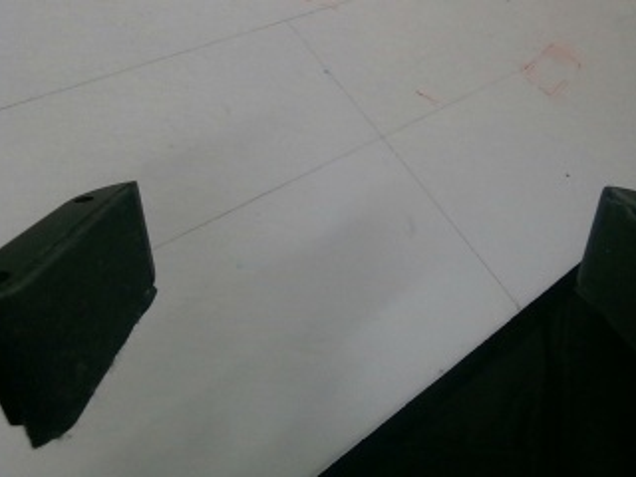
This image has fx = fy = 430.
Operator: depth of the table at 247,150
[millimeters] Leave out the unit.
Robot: 206
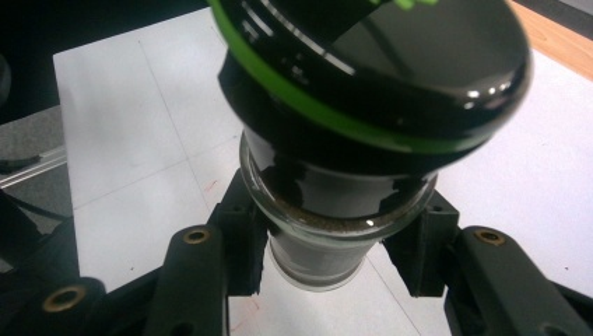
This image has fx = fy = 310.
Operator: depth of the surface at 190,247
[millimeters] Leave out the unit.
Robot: 65
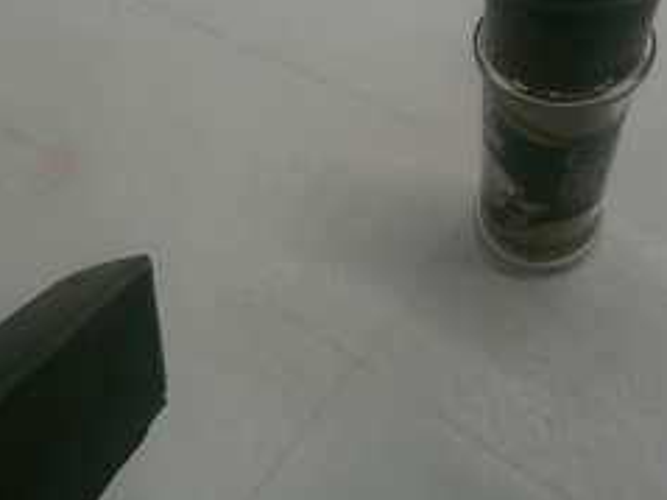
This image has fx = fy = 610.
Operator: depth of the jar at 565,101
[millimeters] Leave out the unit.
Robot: 130
